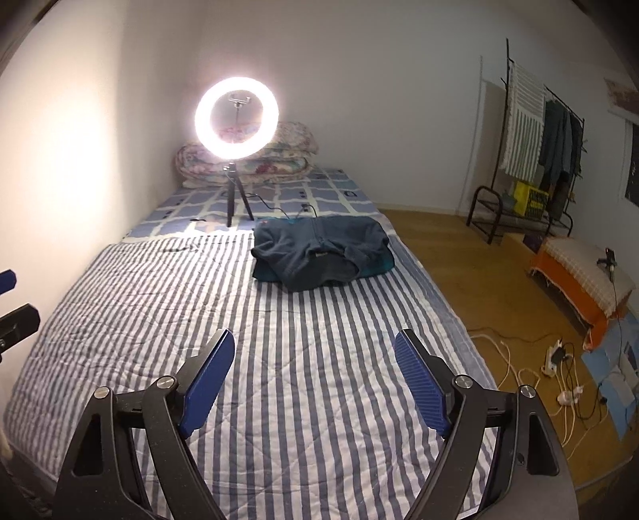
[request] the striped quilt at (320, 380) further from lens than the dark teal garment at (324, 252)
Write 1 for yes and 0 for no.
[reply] 0
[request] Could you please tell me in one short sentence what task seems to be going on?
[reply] A two-jawed gripper seems to be being used to fold or handle clothing on a bed.
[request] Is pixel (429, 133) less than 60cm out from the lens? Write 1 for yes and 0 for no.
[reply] 0
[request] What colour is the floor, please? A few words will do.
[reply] Yellowish brown
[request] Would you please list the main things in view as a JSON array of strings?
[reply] ["bed", "striped quilt", "dark garments", "ring light", "tripod", "folded bedding", "clothes rack", "hanging clothes", "cables", "gripper jaws"]
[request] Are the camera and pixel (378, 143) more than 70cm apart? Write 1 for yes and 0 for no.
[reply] 1
